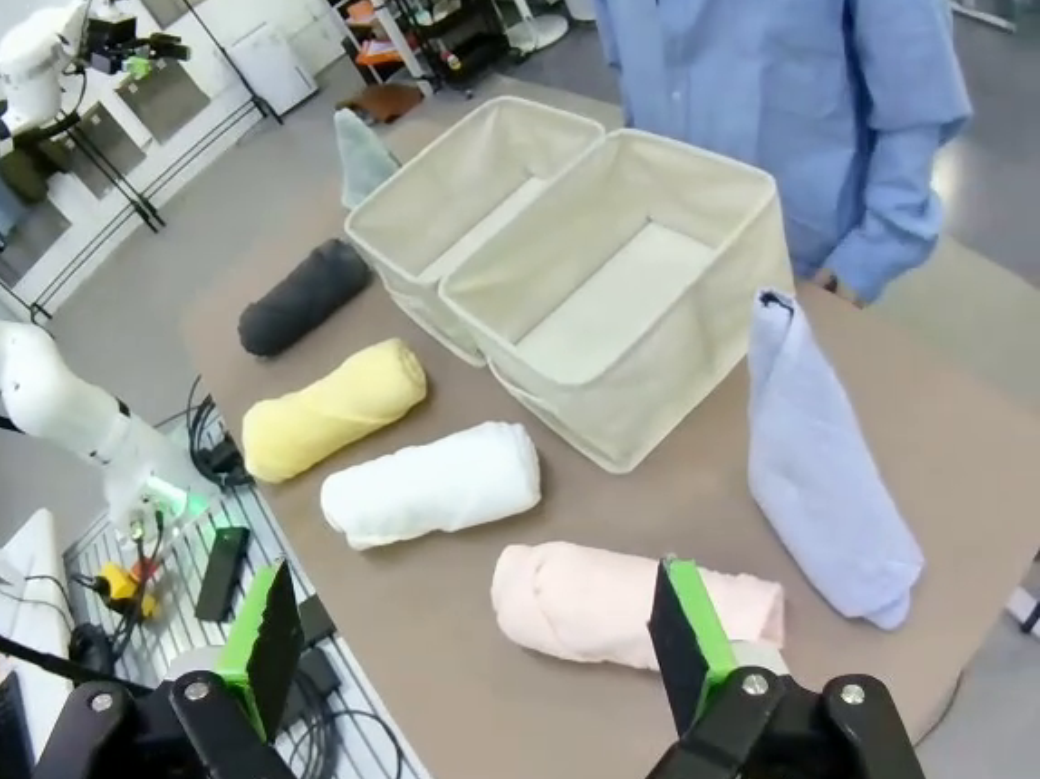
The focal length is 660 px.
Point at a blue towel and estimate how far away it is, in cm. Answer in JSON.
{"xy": [816, 484], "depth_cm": 42.2}
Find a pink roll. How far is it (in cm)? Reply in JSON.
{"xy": [575, 602], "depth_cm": 46.8}
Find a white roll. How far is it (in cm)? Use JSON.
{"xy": [457, 482], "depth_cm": 58.3}
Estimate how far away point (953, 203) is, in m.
1.559
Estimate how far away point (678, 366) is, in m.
0.548
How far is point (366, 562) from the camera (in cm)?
66.4
